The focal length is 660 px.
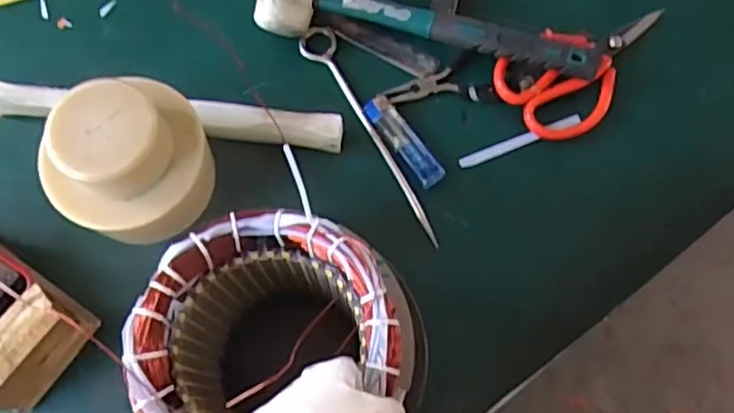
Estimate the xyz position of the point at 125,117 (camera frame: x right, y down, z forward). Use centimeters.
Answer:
(-15.5, -5.7, 42.5)

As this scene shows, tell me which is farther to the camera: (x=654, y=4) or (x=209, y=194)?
(x=654, y=4)

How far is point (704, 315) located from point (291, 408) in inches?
43.40

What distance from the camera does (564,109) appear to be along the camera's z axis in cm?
55.9

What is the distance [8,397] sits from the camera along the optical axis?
1.462ft

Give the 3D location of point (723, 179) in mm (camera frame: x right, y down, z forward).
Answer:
(286, -21, 530)

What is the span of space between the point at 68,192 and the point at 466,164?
0.990 ft

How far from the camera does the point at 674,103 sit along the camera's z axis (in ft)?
1.81

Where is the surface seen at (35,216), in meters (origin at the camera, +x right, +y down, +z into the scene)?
(-0.269, 0.008, 0.537)

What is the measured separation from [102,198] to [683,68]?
0.47 m

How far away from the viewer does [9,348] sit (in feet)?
1.47

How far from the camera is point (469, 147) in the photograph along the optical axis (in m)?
0.55

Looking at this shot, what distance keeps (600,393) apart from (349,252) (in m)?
0.99

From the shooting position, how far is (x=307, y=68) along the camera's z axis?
22.20 inches

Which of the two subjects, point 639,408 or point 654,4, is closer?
point 654,4

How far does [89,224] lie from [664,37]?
485 millimetres

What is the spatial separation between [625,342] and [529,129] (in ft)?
2.62

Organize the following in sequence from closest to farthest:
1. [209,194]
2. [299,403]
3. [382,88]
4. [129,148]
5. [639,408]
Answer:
[299,403]
[129,148]
[209,194]
[382,88]
[639,408]

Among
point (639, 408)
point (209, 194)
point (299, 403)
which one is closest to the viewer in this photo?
point (299, 403)

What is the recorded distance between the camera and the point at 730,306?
3.930ft

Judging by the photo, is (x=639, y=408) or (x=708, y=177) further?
(x=639, y=408)

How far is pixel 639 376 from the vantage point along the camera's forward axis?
3.896ft

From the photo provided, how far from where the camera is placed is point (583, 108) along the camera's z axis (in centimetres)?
55.4
